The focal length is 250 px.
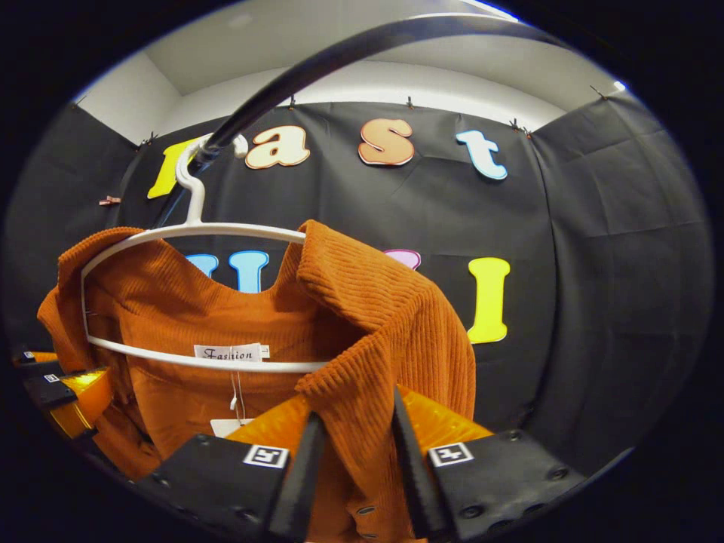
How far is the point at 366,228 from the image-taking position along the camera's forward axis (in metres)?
0.689

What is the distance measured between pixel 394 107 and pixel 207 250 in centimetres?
96.6

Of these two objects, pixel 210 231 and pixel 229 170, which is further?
pixel 229 170

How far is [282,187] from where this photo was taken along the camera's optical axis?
27.03 inches

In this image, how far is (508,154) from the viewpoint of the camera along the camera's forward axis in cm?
80.5

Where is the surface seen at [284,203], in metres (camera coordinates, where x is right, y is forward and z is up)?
(-0.232, 0.679, 0.236)

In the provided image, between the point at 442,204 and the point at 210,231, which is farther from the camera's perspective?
the point at 442,204

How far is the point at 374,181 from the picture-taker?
717mm

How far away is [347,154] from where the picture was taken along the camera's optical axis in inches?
28.60

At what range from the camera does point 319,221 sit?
2.233ft

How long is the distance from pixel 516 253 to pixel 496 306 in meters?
0.233

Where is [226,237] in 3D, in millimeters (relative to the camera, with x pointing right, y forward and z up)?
(-410, 646, 121)

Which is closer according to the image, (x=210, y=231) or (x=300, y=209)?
(x=210, y=231)

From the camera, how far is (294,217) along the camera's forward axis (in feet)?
2.216

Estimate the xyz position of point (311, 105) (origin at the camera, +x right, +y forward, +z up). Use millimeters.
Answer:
(-202, 765, 785)

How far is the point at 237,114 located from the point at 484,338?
81.2cm

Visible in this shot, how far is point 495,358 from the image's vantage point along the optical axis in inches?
26.15

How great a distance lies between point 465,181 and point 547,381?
0.936 m

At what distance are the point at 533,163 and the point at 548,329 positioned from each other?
842 mm

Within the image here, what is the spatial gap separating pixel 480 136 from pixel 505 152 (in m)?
0.137

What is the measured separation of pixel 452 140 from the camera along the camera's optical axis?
0.784 meters
